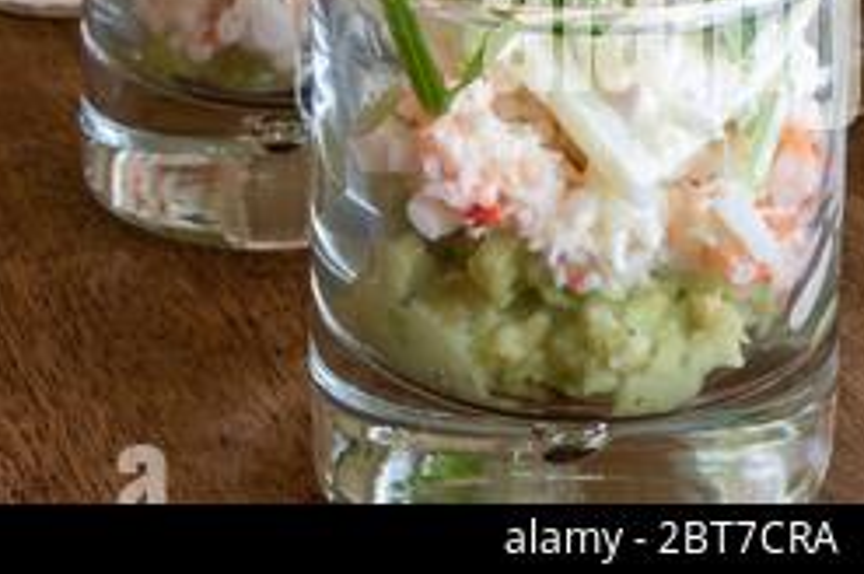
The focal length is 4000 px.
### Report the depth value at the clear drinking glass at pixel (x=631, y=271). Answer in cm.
Looks like 47.8 centimetres.

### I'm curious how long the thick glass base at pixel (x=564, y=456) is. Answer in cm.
It comes to about 6.3 centimetres.

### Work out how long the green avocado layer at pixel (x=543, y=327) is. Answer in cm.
Roughly 4.9 centimetres.

